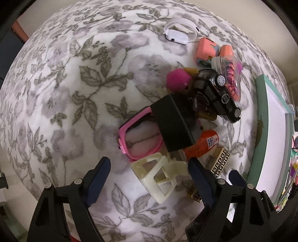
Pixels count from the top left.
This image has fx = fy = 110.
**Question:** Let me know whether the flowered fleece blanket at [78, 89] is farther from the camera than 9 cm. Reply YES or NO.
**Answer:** YES

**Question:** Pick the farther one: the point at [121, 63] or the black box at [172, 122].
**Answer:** The point at [121, 63]

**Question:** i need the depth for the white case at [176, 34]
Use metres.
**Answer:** 0.148 m

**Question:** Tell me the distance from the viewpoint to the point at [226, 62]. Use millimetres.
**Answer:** 97 mm

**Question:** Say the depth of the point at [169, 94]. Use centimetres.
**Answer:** 9.8 cm

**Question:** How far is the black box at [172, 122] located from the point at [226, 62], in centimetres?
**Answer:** 10.5 cm

